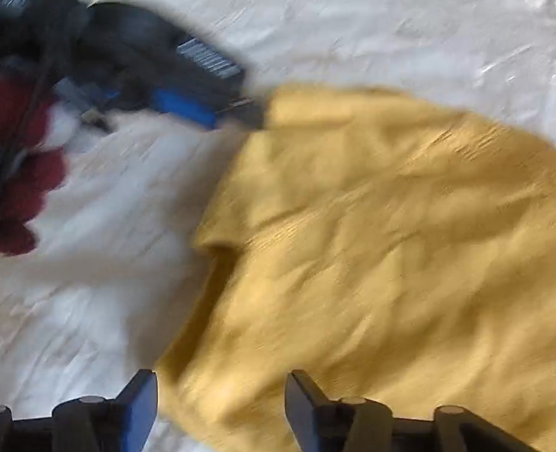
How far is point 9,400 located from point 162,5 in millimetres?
490

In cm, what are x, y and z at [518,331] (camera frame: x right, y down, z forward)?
(11.0, 4.4, 17.8)

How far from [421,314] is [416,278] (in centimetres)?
1.9

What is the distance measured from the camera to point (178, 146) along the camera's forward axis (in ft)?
1.044

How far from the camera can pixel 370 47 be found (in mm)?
352

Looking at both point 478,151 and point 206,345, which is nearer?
point 206,345

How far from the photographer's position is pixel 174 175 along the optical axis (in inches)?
11.93

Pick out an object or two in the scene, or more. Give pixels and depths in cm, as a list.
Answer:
- yellow knitted garment (397, 274): 21.3 cm

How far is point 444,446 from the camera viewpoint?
2.91 inches

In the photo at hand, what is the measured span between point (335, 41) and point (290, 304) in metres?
0.254

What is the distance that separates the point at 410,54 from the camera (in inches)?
13.33

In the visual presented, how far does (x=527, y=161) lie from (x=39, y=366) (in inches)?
12.45

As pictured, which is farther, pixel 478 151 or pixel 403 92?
pixel 403 92

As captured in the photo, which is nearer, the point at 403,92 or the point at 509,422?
the point at 509,422

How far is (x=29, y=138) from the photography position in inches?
6.24

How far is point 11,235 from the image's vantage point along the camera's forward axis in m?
0.182

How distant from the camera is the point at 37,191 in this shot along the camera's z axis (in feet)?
0.604

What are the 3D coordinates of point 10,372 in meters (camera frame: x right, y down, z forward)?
(-0.164, 0.089, 0.231)
